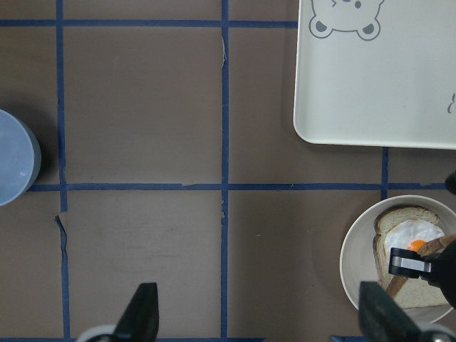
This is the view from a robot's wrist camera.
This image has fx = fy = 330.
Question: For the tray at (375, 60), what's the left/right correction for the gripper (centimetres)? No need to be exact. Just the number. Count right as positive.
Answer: 20

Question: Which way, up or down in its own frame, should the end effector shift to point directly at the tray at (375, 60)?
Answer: up

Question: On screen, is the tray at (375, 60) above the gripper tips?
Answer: yes

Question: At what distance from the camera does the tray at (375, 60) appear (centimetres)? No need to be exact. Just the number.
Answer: 48

